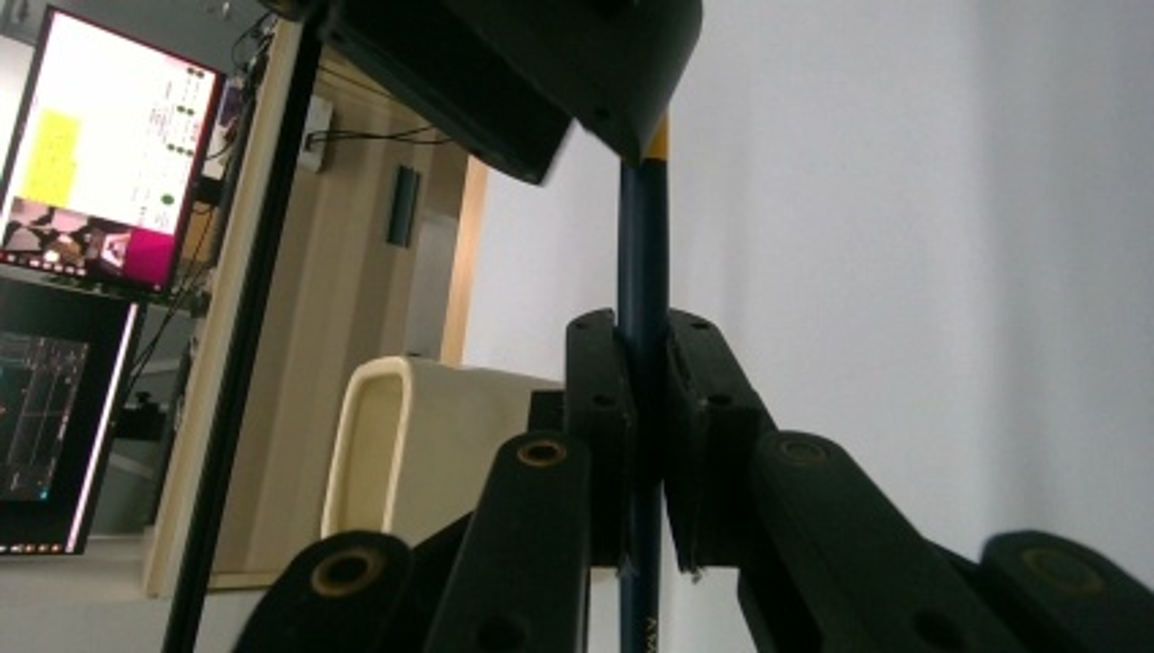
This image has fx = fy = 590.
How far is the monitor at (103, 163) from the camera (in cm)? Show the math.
Physical size ≈ 58.5 cm
Edge pixels: (74, 276), (136, 42)
Apparent size = √((136 - 74)² + (276 - 42)²) = 242 px
Distance from the camera = focal length · physical size / apparent size = 590 · 58.5 / 242 = 142.6 cm
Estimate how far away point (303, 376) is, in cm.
131.6
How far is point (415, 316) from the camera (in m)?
2.27
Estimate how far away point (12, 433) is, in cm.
129.9
